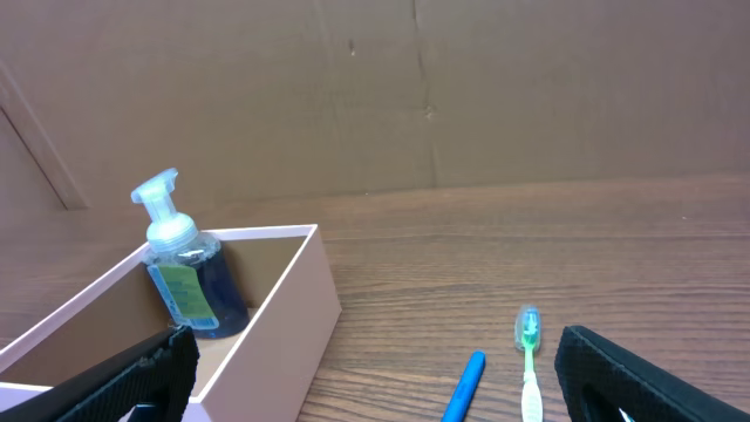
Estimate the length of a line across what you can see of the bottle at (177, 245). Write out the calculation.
Real span ~ 16.9 cm
Edge pixels: (145, 183), (225, 336)
Span in the image = sqrt((225 - 145)**2 + (336 - 183)**2) = 173 px
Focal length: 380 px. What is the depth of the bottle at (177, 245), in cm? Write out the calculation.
Distance = focal length * real span / span in the image = 380 * 16.9 / 173 = 37.1 cm
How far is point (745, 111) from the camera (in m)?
0.477
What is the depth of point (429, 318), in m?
0.366
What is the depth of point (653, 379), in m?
0.066
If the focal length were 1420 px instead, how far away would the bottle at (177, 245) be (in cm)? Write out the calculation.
Distance = focal length * real span / span in the image = 1420 * 16.9 / 173 = 138.7 cm
